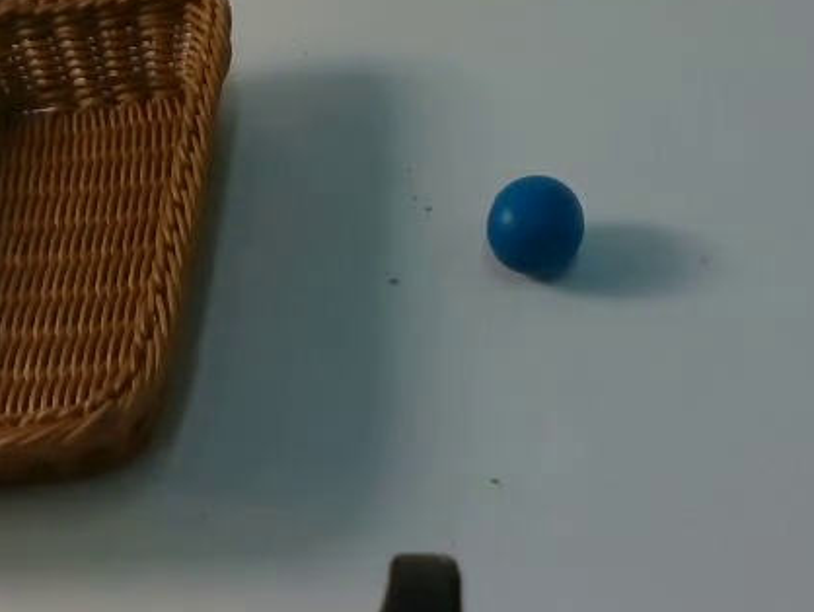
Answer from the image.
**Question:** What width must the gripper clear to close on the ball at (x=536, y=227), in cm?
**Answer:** about 4.2 cm

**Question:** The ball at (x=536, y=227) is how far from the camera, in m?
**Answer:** about 0.510 m

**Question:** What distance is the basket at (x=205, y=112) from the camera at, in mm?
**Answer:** about 572 mm

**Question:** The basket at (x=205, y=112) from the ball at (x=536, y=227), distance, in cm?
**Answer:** about 17.4 cm

